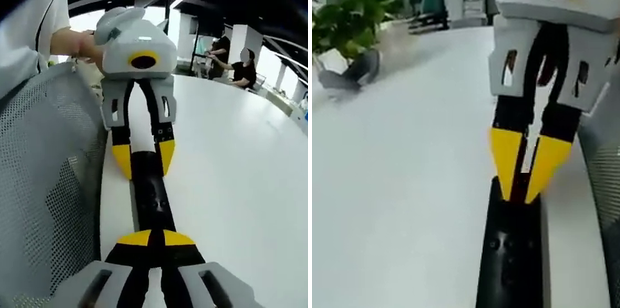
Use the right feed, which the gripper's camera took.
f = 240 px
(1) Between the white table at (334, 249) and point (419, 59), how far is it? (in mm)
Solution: approx. 631 millimeters
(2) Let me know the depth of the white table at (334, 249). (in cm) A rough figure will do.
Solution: approx. 17 centimeters
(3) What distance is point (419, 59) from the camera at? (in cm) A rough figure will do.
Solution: approx. 68 centimeters
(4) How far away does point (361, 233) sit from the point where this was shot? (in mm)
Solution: approx. 178 millimeters
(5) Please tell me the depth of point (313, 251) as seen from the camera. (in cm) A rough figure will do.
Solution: approx. 17 centimeters
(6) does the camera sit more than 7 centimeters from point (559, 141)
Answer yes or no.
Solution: yes
